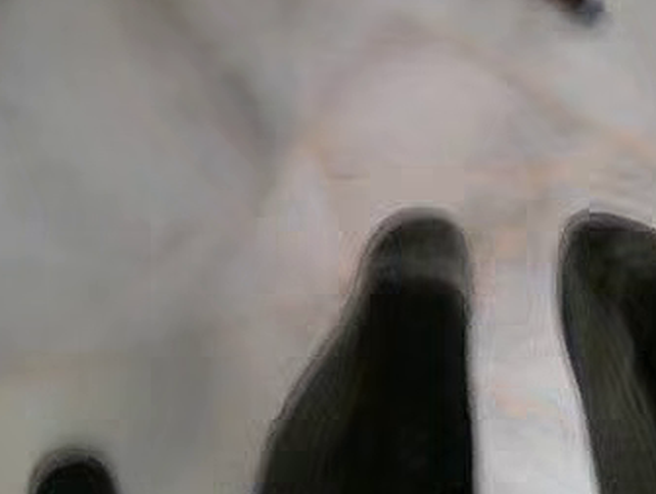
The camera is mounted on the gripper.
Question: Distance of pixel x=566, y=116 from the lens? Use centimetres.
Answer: 67.7

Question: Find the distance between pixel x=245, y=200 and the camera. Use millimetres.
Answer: 688

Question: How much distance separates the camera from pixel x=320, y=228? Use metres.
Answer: 0.671

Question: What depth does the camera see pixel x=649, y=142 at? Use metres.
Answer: 0.672

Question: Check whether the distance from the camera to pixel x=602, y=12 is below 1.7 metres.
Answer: Yep.

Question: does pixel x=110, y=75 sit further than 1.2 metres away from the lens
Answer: Nope.

